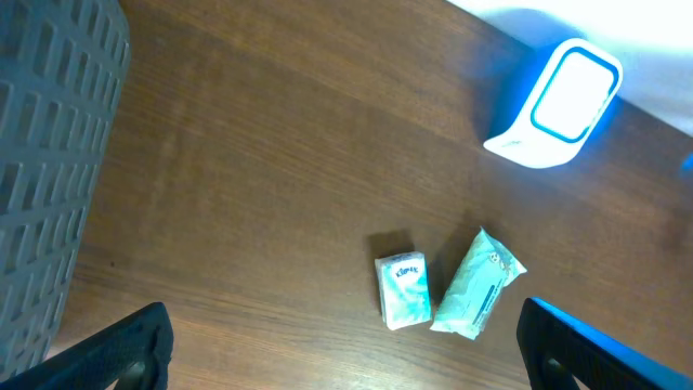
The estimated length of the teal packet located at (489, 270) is 12.0 cm.
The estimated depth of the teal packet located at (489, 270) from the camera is 40.0 cm.
